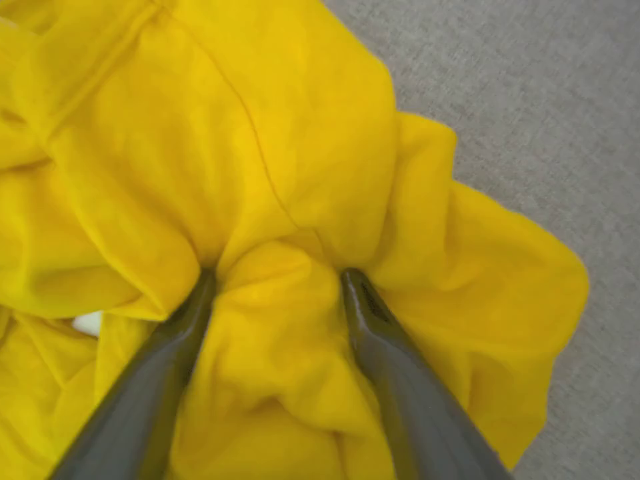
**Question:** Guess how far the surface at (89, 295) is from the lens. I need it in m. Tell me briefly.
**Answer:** Relative to the camera, the surface at (89, 295) sits at a depth of 0.08m.

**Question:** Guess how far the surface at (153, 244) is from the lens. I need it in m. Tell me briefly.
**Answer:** Relative to the camera, the surface at (153, 244) sits at a depth of 0.08m.

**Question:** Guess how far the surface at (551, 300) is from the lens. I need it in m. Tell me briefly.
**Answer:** Relative to the camera, the surface at (551, 300) sits at a depth of 0.09m.

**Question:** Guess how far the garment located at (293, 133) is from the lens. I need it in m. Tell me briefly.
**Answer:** Relative to the camera, the garment located at (293, 133) sits at a depth of 0.08m.

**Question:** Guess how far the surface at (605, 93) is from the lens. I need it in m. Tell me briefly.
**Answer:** Relative to the camera, the surface at (605, 93) sits at a depth of 0.12m.

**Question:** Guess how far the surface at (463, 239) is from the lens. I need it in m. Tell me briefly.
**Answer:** Relative to the camera, the surface at (463, 239) sits at a depth of 0.10m.

